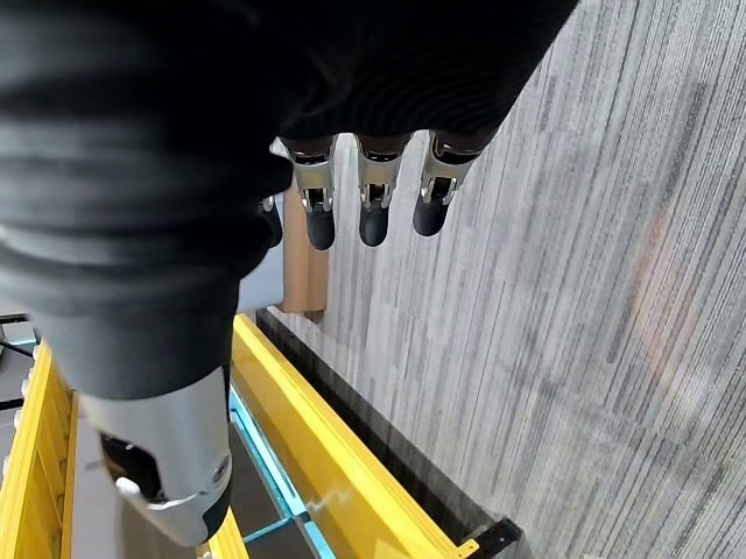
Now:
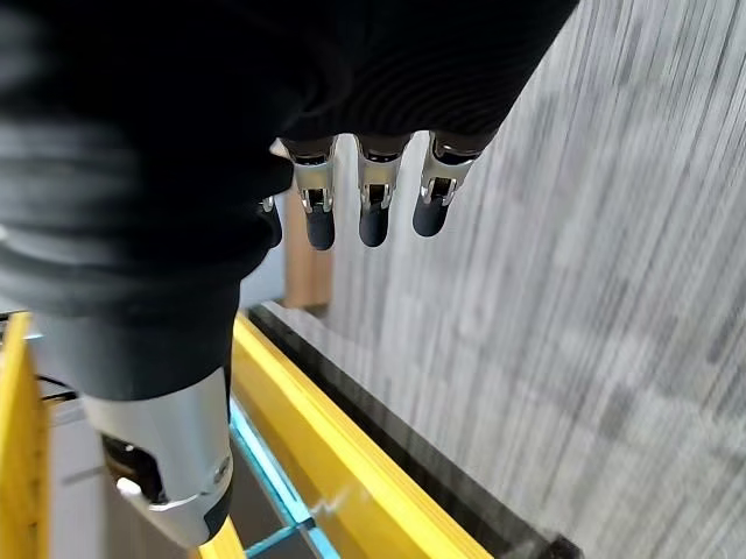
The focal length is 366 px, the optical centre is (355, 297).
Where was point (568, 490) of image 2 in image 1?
[510, 476]
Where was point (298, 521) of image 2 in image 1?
[295, 514]
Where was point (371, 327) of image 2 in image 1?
[358, 333]
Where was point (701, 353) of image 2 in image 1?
[602, 354]
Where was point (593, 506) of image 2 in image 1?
[530, 489]
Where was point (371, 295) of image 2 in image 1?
[358, 303]
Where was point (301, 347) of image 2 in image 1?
[300, 350]
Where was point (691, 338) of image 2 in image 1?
[594, 341]
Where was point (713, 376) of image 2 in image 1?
[612, 374]
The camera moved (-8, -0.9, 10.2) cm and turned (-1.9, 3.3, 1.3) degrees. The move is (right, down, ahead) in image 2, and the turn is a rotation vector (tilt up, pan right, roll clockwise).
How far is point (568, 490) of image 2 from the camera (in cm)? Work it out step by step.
Match in image 1: (510, 476)
Lens distortion: small
Without the rotation = (510, 476) rotated by (1.9, -3.3, -1.3) degrees = (487, 454)
Shift in x = 487 - 568 = -81 px
Pixels from centre = 487 - 355 = 132 px
Depth = (focal length * move right - pixels from centre * move ahead) / shift = (366 * (-8) - 132 * 10.2) / (-81) = (-2928 - 1346.4) / (-81) = -4274.4 / (-81) = 52.8 cm
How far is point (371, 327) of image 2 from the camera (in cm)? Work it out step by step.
Match in image 1: (358, 333)
Lens distortion: small
Without the rotation = (358, 333) rotated by (1.9, -3.3, -1.3) degrees = (338, 321)
Shift in x = 338 - 371 = -33 px
Pixels from centre = 338 - 355 = -17 px
Depth = (focal length * move right - pixels from centre * move ahead) / shift = (366 * (-8) - (-17) * 10.2) / (-33) = (-2928 - (-173.4)) / (-33) = -2754.6 / (-33) = 83.5 cm
